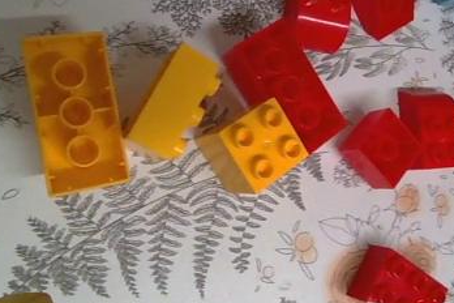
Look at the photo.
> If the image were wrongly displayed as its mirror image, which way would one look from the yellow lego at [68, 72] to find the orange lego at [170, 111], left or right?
left
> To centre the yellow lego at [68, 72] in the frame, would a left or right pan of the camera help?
left
